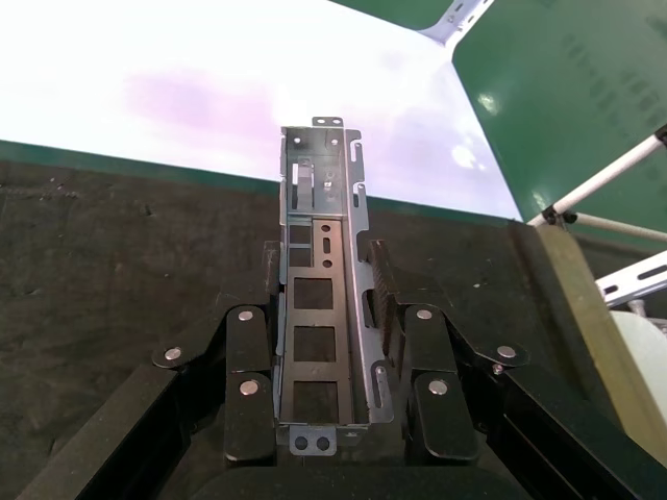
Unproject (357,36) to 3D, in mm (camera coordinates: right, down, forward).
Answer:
(29, -264, 566)

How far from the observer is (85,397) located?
0.17 metres

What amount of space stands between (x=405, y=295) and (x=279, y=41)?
437 mm

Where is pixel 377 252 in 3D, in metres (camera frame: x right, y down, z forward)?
(0.015, 0.001, 0.159)

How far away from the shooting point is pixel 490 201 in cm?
56.1

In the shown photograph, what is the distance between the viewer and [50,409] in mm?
161

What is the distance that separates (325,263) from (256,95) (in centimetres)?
31.6

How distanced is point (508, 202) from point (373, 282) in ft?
1.54

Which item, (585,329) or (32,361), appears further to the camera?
(585,329)

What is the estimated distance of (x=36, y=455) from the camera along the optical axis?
0.496ft

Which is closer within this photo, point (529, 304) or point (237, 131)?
point (529, 304)

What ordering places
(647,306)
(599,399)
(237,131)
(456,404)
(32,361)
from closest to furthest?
1. (456,404)
2. (32,361)
3. (599,399)
4. (237,131)
5. (647,306)

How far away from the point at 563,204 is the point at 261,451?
1152 millimetres

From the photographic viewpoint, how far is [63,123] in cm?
32.4

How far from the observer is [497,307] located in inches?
11.52

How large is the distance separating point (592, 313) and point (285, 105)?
1.058 ft

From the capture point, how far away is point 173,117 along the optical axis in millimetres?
377

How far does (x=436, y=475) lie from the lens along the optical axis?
0.231ft

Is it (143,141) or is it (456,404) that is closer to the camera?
(456,404)

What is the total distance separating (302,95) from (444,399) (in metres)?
0.43

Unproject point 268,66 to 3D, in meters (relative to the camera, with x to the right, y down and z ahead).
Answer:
(-0.068, -0.190, 0.465)

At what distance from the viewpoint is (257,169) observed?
400mm

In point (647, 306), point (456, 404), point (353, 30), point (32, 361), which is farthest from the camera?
point (647, 306)
